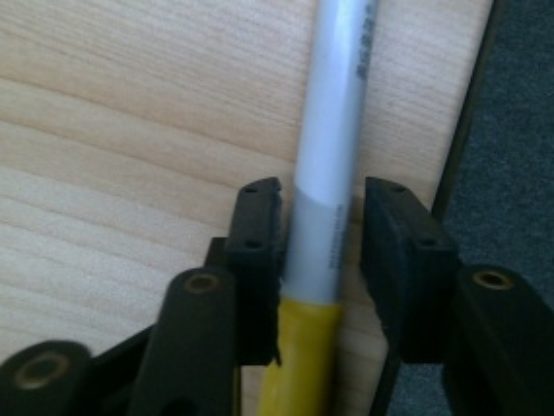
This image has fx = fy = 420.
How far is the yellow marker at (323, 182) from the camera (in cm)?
8.6
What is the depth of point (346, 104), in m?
0.10
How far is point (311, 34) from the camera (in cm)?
11.6
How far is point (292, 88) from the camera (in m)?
0.12
